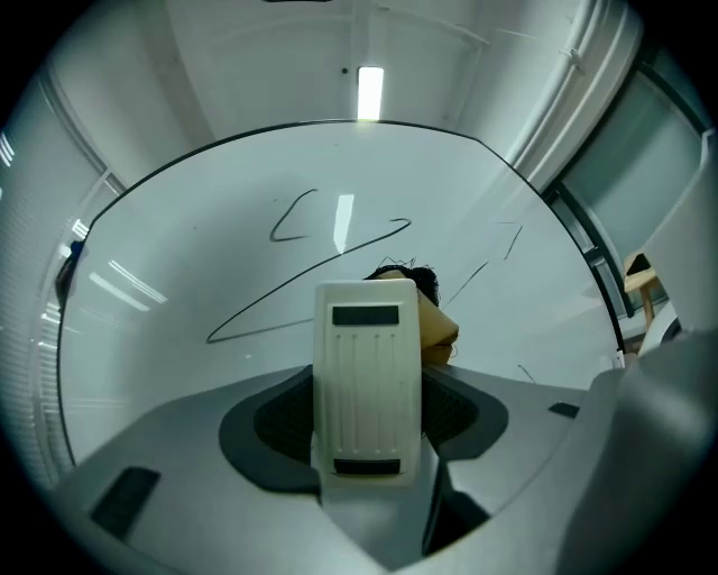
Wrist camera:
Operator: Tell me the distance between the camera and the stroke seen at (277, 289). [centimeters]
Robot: It's about 12.5 cm away.
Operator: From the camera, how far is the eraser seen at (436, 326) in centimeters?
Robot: Around 9.1 cm.
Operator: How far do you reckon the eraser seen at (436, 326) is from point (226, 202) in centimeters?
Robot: roughly 24.5 cm
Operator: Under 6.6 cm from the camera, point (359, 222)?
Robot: Nope.
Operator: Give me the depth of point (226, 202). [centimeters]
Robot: I'd say 15.7 cm.
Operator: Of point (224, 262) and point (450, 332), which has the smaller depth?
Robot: The nearer one is point (450, 332).
